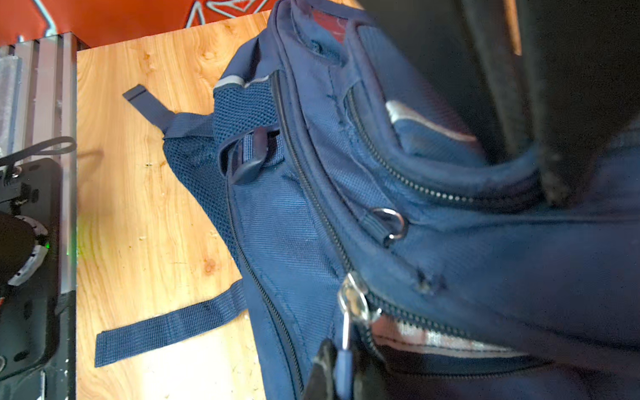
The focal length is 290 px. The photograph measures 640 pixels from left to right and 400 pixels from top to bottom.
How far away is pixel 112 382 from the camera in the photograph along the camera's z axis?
257 mm

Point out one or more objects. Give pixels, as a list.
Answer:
- metal slider (353, 300)

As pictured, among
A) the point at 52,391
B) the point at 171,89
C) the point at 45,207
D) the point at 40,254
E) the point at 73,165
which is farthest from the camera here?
the point at 171,89

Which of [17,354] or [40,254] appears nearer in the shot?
[17,354]

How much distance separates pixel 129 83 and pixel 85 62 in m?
0.08

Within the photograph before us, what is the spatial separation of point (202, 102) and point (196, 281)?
216 millimetres

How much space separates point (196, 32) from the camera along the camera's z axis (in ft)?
1.44

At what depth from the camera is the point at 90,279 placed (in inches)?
11.55

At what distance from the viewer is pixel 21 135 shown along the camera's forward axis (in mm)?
369

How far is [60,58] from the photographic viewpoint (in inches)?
16.69

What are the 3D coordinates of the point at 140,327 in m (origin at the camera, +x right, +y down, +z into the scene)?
(-0.158, 0.106, 0.273)

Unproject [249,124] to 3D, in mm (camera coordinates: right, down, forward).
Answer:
(-43, -44, 180)

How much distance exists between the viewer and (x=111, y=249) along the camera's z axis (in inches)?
11.99

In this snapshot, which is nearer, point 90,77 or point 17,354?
point 17,354

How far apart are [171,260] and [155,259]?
0.02 metres

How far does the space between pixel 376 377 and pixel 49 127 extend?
474 mm

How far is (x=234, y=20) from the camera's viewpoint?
0.45 meters

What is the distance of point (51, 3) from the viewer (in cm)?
41.3
